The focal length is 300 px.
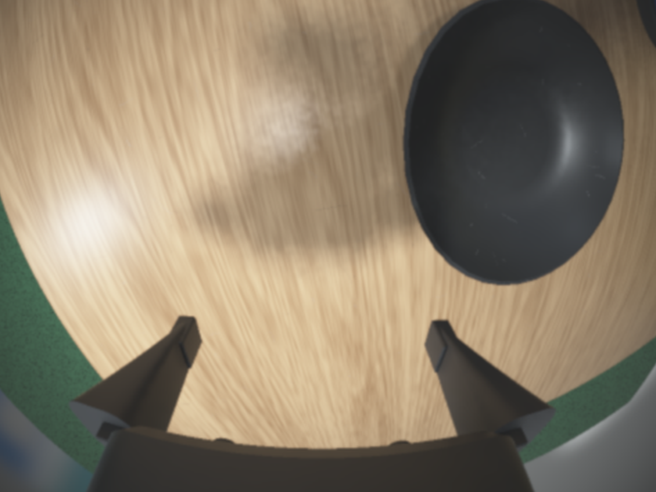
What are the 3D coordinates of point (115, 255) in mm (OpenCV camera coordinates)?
(-169, 8, 200)

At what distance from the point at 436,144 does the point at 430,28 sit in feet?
0.249

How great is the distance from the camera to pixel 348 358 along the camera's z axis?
25.8 cm

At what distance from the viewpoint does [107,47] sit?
0.432 feet

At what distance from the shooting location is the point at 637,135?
0.172 m

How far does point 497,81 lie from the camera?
15.6cm

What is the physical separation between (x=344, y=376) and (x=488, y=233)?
7.15 inches

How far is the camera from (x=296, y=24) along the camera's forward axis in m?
0.142

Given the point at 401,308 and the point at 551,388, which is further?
the point at 551,388

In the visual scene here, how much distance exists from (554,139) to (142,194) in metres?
0.303

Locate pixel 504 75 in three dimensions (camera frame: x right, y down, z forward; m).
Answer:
(0.117, -0.112, 0.154)

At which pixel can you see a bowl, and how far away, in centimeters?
(512, 139), 17.4 centimeters

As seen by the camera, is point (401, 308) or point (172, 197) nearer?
point (172, 197)

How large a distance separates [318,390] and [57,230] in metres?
0.288

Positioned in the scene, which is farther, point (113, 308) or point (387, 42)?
point (113, 308)

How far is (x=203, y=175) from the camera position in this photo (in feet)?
0.587

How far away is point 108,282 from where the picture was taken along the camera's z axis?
0.690 ft

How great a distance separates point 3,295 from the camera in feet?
3.926
